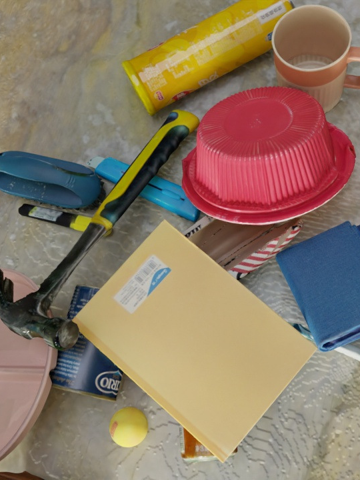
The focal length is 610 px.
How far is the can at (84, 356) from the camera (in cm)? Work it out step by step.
Edges: (97, 287), (71, 391)
Actual span: about 11.5 cm
Apparent span = sqrt((97 - 71)^2 + (391 - 287)^2) = 107 px
Depth = focal length * actual span / apparent span = 610 * 11.5 / 107 = 65.6 cm
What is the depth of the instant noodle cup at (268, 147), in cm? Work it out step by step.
Edges: (183, 159), (355, 159)
Actual span: about 18.5 cm
Apparent span = 355 - 183 = 172 px
Depth = focal length * actual span / apparent span = 610 * 18.5 / 172 = 65.6 cm
